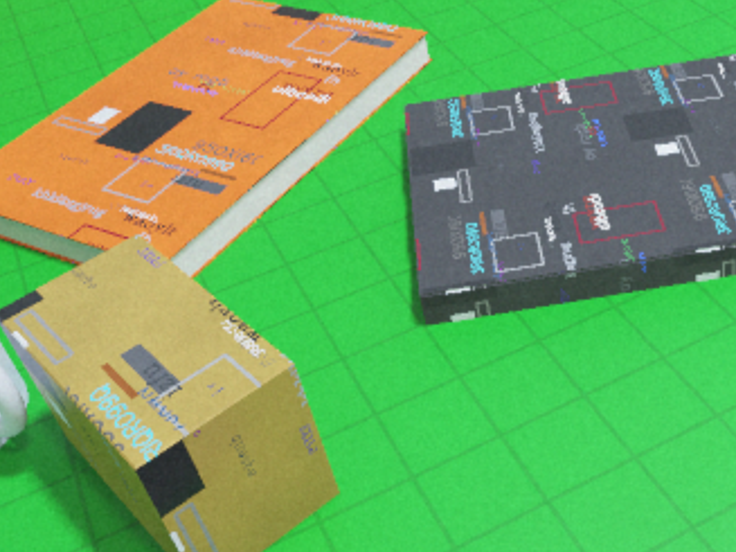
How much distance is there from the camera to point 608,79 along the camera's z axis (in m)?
0.604

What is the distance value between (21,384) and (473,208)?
22.7 cm

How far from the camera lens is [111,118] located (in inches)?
26.34

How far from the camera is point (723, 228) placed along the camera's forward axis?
0.485 meters

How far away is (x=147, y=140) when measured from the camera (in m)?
0.641

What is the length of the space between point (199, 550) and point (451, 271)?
0.174 metres

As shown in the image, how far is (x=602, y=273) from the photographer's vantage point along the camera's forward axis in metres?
0.485

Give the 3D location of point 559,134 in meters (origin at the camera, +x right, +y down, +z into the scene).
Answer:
(0.105, -0.078, 0.571)

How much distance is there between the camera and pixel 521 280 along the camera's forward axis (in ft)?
1.600

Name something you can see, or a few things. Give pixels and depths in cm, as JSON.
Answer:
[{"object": "book", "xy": [651, 181], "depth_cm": 52.4}, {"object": "box", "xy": [174, 406], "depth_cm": 38.5}]

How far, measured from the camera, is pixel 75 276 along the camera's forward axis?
0.456 m

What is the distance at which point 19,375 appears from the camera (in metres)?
0.523

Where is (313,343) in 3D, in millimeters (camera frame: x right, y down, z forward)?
(-24, 32, 511)
